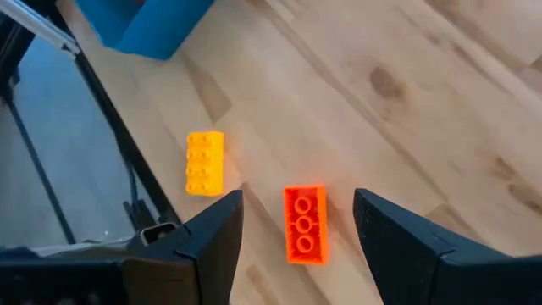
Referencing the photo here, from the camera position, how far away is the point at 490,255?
2.30 inches

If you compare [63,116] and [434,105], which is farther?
[63,116]

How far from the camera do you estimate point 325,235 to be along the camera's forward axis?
0.233 metres

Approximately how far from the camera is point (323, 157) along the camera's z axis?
244 mm

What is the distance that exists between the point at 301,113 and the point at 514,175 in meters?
0.165

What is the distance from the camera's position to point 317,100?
9.80 inches

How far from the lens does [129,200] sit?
33.4 centimetres

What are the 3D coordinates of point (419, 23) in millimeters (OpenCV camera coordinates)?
(115, -104, 218)

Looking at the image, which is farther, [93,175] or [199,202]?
[93,175]

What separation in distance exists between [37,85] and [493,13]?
7.994 feet

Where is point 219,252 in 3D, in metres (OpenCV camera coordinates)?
(-0.015, 0.026, 0.073)

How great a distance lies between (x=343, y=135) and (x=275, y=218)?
99 millimetres

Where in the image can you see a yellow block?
(205, 163)

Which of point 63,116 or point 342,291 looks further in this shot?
point 63,116

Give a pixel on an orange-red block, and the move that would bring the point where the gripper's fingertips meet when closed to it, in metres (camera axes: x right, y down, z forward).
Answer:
(306, 224), offset (0.015, 0.043, 0.123)

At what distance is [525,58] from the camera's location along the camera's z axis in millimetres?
191

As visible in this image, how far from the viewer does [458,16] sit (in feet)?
0.682

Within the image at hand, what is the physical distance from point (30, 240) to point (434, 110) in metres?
2.443

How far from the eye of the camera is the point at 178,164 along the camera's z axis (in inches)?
12.14
